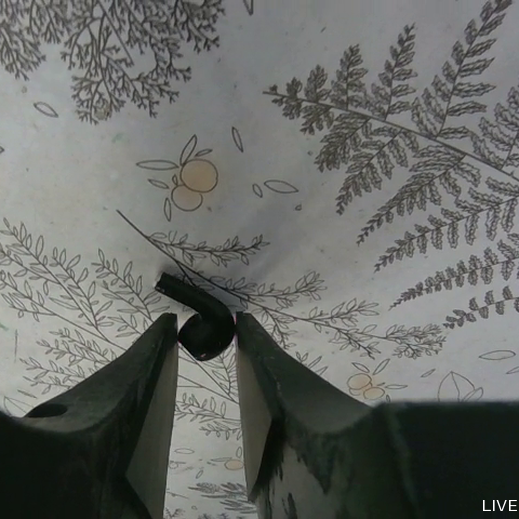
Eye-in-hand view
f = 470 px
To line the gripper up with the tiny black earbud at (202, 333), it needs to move 1 millimetre left.
